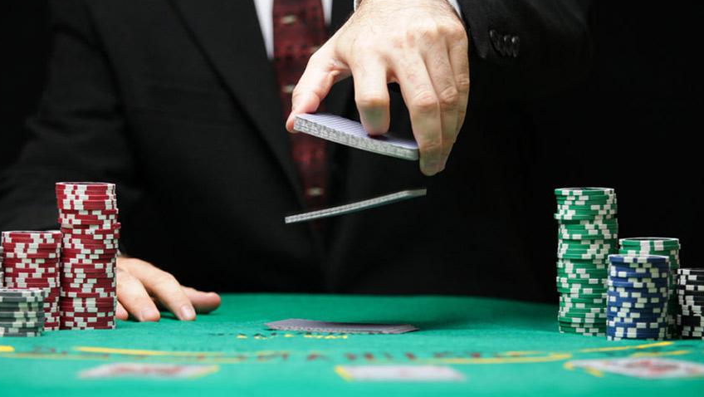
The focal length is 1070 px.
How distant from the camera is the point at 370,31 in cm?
240

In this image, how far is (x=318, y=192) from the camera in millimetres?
3984

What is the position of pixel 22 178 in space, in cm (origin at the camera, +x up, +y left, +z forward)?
(7, 116, 377)

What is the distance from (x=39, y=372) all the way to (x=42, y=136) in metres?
2.56

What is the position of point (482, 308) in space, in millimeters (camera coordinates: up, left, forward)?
(-307, -366, 3002)

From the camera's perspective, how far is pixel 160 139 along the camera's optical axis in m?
4.14

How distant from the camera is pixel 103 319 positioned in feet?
8.15

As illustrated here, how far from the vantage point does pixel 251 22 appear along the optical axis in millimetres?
4027

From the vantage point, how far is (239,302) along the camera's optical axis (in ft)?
10.7

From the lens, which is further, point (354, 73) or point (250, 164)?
point (250, 164)

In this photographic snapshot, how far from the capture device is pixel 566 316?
2446 mm

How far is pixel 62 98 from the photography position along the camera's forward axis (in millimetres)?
4194

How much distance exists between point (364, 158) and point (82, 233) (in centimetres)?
163

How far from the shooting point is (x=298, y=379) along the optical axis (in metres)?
1.58

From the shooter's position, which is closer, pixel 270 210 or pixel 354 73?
pixel 354 73

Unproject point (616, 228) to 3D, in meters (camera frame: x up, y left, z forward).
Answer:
(-0.07, -0.62, 2.52)

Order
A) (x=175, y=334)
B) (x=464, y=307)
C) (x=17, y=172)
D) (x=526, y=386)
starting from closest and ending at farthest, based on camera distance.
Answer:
1. (x=526, y=386)
2. (x=175, y=334)
3. (x=464, y=307)
4. (x=17, y=172)

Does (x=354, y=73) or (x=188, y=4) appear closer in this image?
(x=354, y=73)

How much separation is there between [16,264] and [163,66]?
1819mm

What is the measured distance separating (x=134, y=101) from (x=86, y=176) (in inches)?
15.0

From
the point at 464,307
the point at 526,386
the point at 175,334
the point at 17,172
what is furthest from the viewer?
the point at 17,172

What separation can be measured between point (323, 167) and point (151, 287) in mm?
1221

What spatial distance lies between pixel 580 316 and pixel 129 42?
7.84 feet
